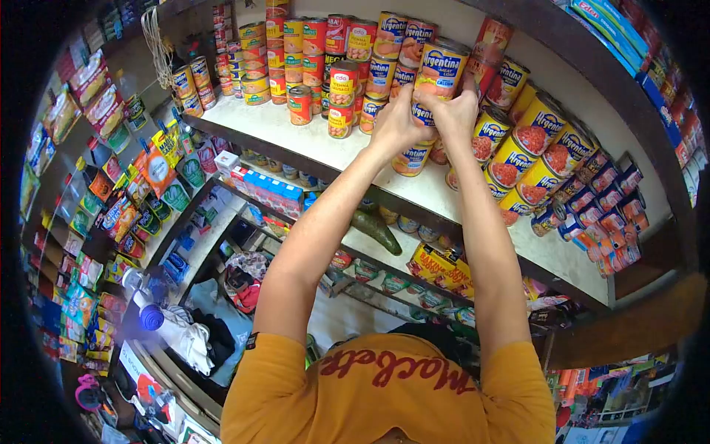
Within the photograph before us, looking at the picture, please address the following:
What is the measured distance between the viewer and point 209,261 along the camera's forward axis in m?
0.925

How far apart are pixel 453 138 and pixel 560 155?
0.649 feet

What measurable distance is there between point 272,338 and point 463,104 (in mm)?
372

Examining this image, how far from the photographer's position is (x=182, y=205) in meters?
0.610

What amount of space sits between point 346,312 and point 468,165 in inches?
47.41

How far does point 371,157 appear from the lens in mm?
300

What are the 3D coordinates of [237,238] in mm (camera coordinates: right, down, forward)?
(-766, 108, 1176)

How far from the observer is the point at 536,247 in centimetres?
41.8

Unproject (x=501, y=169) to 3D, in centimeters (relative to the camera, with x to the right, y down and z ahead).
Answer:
(23.7, -9.0, 34.5)

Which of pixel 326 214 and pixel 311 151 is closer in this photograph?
pixel 326 214

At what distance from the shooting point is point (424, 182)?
0.459 meters

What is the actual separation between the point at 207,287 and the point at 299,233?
888 millimetres

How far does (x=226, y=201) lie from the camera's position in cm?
100.0

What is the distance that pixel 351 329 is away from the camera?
3.978ft

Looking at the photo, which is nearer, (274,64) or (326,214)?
(326,214)

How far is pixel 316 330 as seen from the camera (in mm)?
1212

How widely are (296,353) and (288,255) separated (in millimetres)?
121

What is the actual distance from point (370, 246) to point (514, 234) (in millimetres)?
421

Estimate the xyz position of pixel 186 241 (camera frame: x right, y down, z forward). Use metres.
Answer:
(-0.880, 0.100, 0.843)

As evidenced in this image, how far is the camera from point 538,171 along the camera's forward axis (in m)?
0.309
